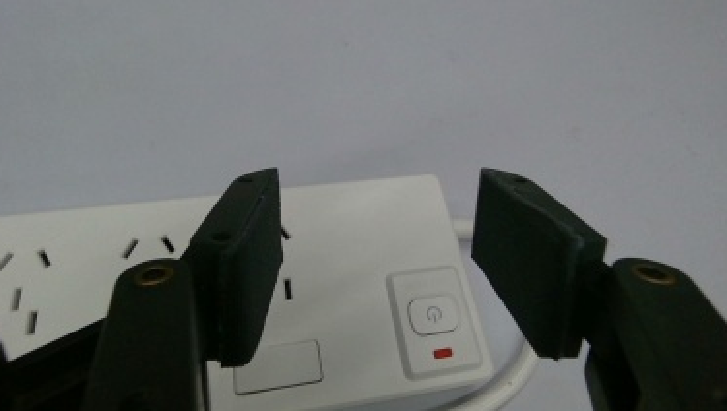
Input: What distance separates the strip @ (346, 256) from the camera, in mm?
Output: Roughly 162 mm from the viewpoint.
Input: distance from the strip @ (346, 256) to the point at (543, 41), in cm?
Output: About 19.9 cm.
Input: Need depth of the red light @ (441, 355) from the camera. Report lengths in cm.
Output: Roughly 14.9 cm.
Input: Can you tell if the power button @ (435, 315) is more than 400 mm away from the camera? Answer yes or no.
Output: No
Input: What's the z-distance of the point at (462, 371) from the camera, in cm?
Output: Approximately 14.9 cm.
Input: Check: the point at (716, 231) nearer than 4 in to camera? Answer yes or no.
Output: No
